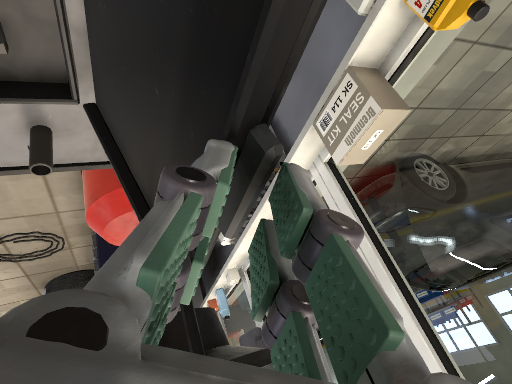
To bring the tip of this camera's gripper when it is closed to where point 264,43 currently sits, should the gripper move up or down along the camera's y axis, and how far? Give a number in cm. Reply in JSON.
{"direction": "up", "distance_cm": 6.0}

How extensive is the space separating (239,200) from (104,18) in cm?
23.2

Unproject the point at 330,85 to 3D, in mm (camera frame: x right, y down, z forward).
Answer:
(201, -288, 826)

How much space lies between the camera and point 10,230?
217.5cm

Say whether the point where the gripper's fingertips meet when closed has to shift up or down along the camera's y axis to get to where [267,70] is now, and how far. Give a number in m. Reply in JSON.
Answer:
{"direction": "up", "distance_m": 0.055}

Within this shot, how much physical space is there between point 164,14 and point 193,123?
0.064 meters

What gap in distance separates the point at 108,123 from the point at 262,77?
0.331 m

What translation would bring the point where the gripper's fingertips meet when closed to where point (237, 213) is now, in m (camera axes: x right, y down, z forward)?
(-0.004, -0.001, 0.031)

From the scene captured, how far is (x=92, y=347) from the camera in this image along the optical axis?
0.034m

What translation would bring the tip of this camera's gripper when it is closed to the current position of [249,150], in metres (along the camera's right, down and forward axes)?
(0.003, -0.030, 0.004)

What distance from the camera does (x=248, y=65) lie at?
4.19 inches

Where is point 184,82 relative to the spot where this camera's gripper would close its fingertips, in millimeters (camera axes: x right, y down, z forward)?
(-38, -78, 55)

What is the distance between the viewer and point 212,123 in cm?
17.1

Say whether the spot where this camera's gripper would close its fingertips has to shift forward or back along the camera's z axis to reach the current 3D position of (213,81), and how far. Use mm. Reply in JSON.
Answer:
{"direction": "forward", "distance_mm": 29}

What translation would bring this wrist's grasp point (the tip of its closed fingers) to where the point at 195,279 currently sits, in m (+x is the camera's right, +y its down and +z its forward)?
(-0.015, 0.018, -0.023)

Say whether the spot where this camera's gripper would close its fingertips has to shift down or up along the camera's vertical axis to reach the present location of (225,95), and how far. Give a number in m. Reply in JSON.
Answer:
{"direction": "up", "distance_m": 0.060}

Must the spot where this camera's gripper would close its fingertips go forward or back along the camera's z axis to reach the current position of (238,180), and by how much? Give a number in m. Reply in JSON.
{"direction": "forward", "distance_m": 0.019}

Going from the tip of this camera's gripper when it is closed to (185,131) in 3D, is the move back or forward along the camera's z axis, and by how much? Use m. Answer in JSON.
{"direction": "forward", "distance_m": 0.075}

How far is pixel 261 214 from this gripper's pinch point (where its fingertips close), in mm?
1197

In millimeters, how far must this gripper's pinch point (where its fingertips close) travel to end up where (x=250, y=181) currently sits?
20
